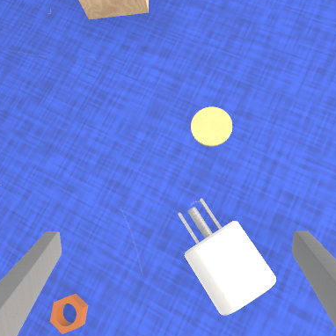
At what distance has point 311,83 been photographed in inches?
7.62

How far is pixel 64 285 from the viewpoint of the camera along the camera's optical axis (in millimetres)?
184

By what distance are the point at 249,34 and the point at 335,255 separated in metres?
0.14

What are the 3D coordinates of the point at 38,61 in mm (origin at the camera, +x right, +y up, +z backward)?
(-87, 71, -219)

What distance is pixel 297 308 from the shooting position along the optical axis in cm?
16.8

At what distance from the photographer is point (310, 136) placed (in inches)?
7.35

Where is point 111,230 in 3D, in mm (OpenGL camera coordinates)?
(-32, -35, -188)

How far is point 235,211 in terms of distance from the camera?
0.18 meters

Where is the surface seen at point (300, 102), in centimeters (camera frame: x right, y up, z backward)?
(7.5, 3.7, -19.2)

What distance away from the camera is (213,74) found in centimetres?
20.2

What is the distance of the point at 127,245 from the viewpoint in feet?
0.61

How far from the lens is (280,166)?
185 millimetres

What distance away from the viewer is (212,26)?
0.21 metres
